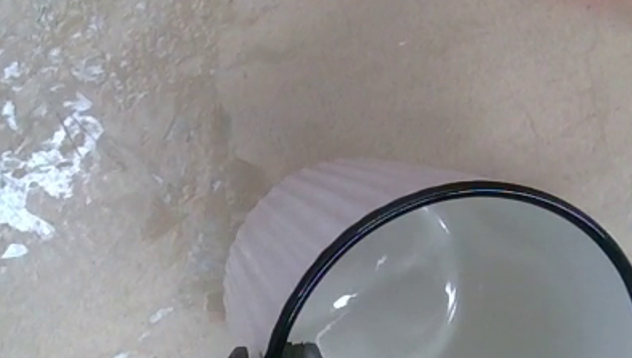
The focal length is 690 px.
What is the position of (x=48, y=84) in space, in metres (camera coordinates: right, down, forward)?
(-0.089, -0.031, 0.233)

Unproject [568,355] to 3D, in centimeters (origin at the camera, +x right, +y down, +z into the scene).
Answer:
(6.2, 4.4, 16.7)

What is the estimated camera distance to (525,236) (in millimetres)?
163

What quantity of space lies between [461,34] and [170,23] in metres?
0.103

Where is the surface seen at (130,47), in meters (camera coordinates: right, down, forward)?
(-0.062, -0.044, 0.236)

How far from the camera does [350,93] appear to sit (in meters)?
0.251

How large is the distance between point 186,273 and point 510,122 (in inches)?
5.24

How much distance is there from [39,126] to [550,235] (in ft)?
0.553

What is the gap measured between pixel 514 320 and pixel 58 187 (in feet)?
0.510

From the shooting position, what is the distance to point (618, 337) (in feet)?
0.511

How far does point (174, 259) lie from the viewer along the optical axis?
0.246m

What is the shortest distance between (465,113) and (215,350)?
12.8cm

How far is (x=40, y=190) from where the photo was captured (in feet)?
0.773

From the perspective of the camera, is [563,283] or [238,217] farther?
[238,217]

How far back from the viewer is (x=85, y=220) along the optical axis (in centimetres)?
23.9

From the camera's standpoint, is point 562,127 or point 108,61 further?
point 562,127

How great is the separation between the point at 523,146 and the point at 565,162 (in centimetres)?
1.9

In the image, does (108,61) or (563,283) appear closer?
(563,283)

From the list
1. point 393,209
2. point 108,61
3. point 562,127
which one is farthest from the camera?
point 562,127

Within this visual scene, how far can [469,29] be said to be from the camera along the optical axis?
25.6 centimetres

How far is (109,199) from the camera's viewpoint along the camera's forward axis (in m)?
0.240

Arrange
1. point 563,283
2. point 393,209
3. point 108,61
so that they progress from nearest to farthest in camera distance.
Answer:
point 393,209, point 563,283, point 108,61

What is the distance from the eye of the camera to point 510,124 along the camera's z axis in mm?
263
